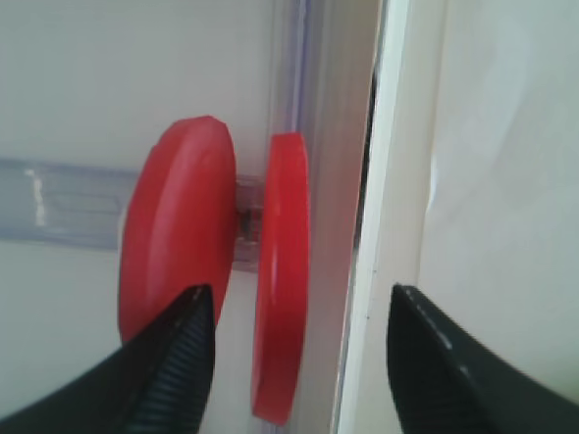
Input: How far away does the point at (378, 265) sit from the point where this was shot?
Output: 0.189 metres.
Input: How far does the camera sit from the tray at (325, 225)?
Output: 0.187 metres.
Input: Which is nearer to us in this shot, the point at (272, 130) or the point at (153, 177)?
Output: The point at (153, 177).
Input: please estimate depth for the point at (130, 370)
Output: 0.080 metres.
